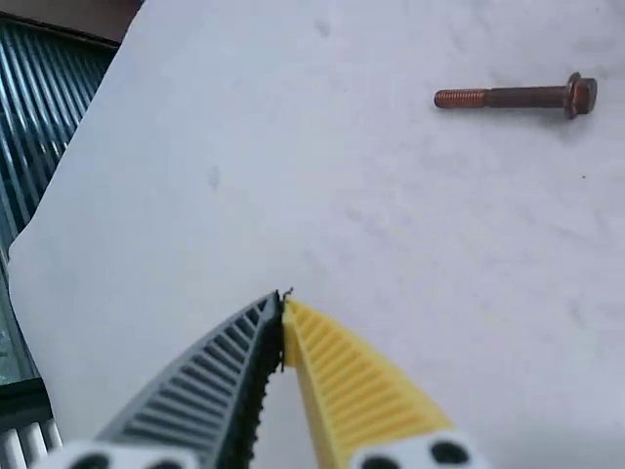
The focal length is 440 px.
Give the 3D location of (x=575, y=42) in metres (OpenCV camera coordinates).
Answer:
(0.123, -0.091, 0.206)

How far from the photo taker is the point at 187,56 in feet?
1.295

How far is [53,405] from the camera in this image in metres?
0.541

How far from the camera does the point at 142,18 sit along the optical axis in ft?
1.465

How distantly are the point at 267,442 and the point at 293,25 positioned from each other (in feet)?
0.978

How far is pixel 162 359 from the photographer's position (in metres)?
0.402

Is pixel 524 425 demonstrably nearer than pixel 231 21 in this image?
Yes

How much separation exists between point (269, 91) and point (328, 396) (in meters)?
0.279

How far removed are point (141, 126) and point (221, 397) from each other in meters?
0.405

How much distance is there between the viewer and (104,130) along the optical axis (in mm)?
483

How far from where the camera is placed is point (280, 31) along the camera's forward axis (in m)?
0.325

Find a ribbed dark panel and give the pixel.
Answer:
[39,117]

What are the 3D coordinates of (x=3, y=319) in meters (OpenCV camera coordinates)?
(-0.443, 0.118, 0.629)

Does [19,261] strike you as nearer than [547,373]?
No

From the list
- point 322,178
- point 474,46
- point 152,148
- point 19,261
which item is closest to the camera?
point 474,46

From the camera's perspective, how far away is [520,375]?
0.212 metres

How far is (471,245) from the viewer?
23.2 cm

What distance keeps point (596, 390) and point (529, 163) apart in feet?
0.351
